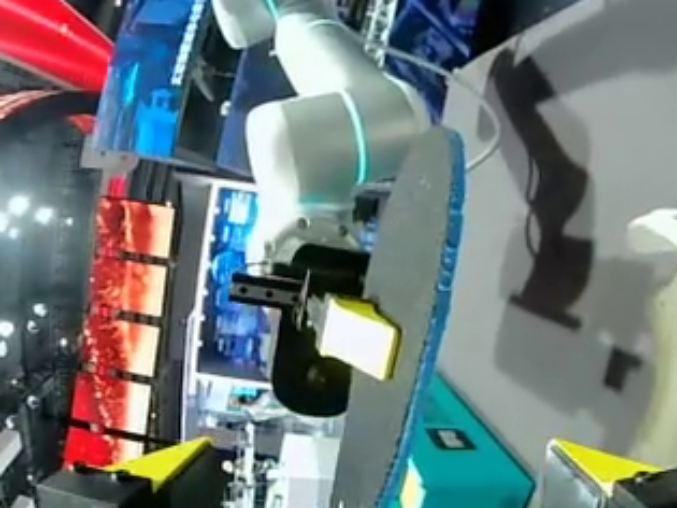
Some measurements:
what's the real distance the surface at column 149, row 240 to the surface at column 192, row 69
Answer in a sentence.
As the crow flies, the surface at column 149, row 240 to the surface at column 192, row 69 is 3.56 meters.

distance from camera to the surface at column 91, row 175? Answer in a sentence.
The surface at column 91, row 175 appears at a camera distance of 5.38 meters.

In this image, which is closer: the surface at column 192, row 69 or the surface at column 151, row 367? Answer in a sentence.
In the comparison between the surface at column 192, row 69 and the surface at column 151, row 367, the closer to the camera is the surface at column 192, row 69.

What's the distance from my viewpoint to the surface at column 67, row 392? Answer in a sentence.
In camera coordinates, the surface at column 67, row 392 has a depth of 5.42 meters.

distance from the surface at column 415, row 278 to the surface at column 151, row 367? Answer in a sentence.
The surface at column 151, row 367 lies at a distance from the surface at column 415, row 278 of about 6.20 meters.

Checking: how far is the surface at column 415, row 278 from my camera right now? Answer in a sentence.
Along the camera's viewing axis, the surface at column 415, row 278 is 0.16 meters out.

